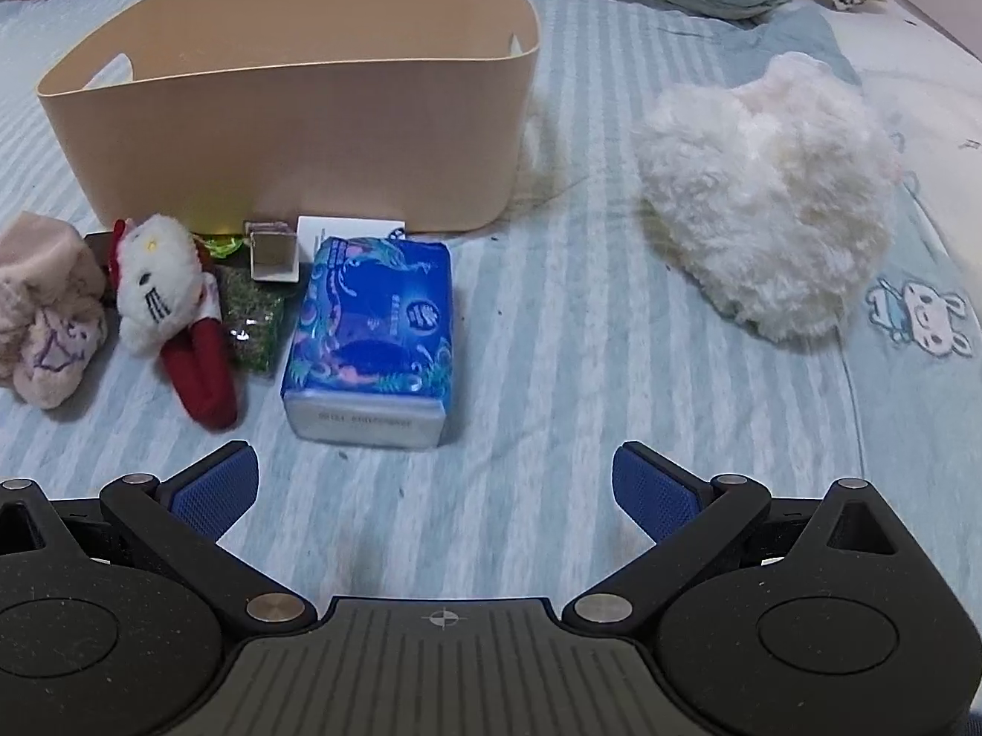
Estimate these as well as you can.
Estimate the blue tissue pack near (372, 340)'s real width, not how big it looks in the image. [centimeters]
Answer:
7.0 cm
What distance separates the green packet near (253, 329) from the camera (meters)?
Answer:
0.264 m
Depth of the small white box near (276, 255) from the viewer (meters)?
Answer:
0.265 m
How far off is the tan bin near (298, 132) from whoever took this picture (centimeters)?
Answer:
26.0 cm
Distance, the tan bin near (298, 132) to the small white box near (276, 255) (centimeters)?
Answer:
6.2 cm
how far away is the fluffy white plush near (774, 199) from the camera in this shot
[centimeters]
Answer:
25.0 cm
